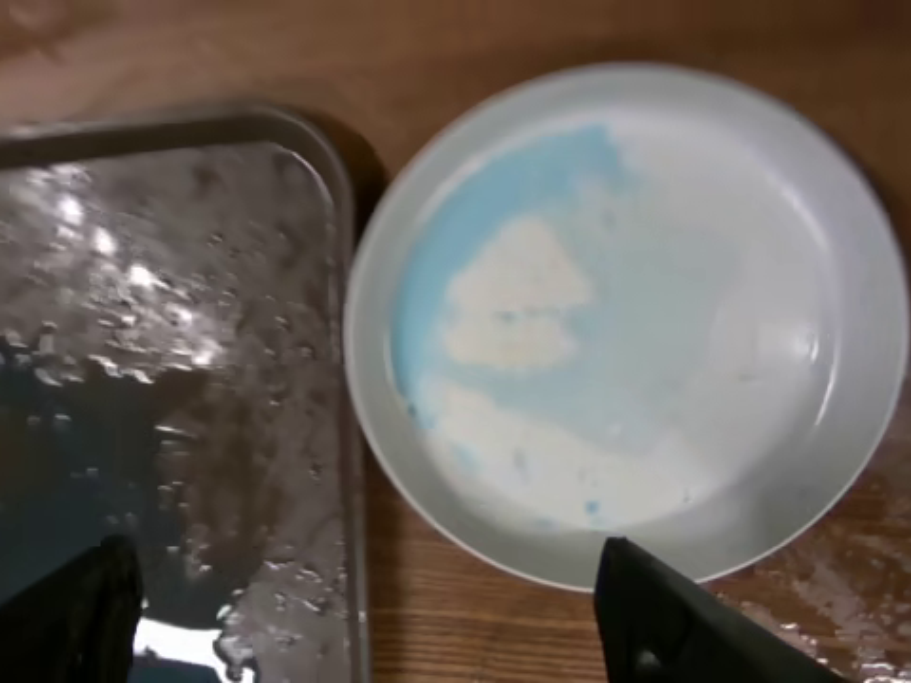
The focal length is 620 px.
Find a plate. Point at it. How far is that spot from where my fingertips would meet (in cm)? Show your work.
Where the fingertips would meet: pixel (367, 565), depth ≈ 9.5 cm
Plate: pixel (629, 306), depth ≈ 23.5 cm
Ahead = object depth − fingertip depth = 23.5 − 9.5 = 14.0 cm
Right of the fingertips ≈ 10.0 cm
Down from the fingertips ≈ -4.7 cm
Distance = √(ahead² + right² + down²) = √(14.0² + 10.0² + (-4.7)²) = 17.8 cm
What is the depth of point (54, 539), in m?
0.31
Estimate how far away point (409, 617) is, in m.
0.27
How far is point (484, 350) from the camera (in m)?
0.25
